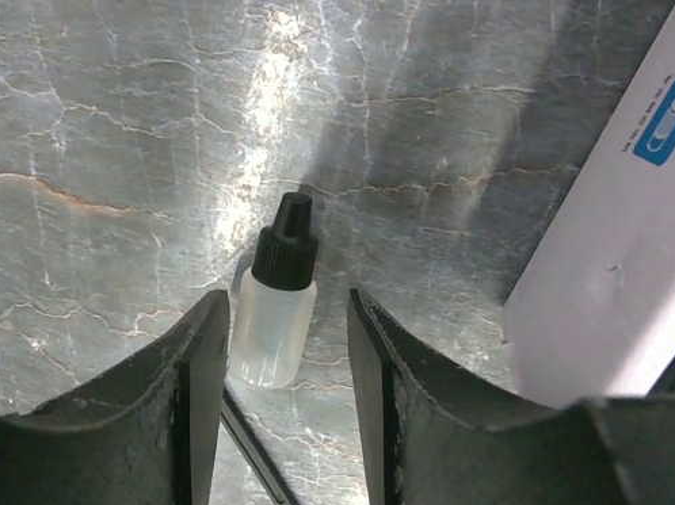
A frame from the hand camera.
Estimate the actual length of the black cap. I need it in inches. Format: JSON
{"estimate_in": 1.0}
Edge to edge, how wide is the black cap, in inches? Format: JSON
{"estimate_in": 0.6}
